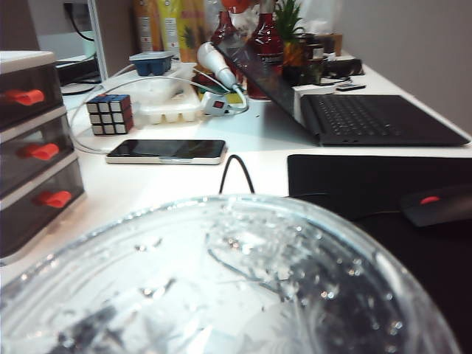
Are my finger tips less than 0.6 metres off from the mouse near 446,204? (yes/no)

yes

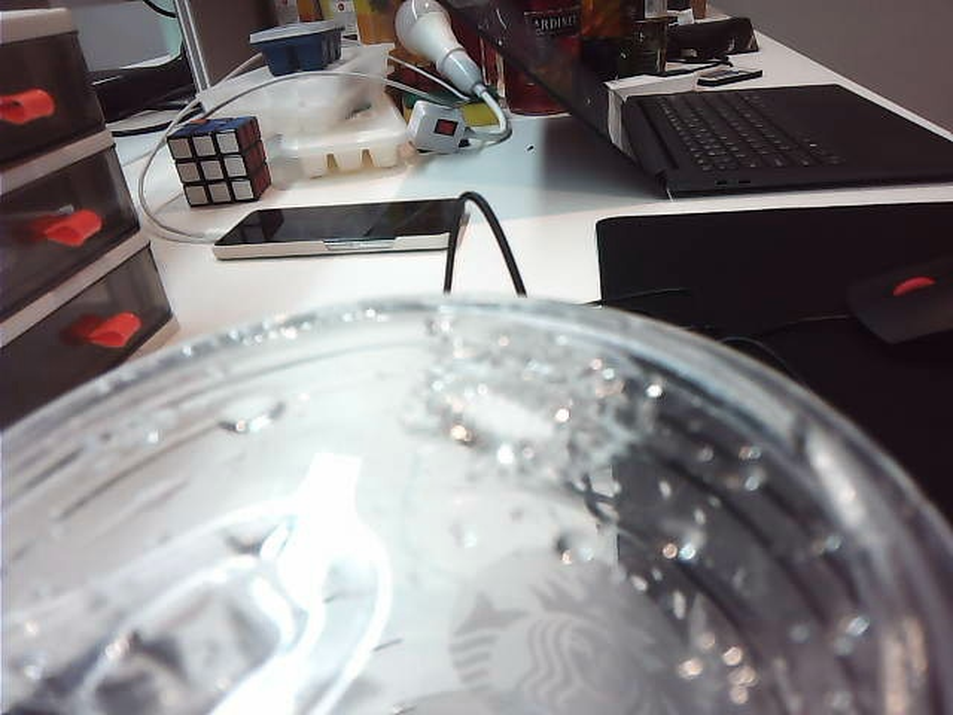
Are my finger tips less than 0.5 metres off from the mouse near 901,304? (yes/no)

yes

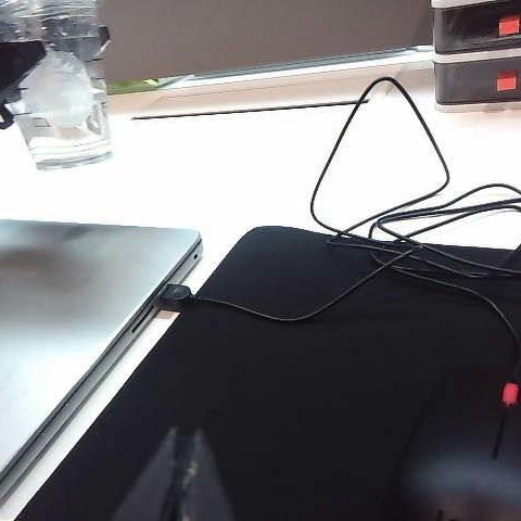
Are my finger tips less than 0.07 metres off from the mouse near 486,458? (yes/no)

no

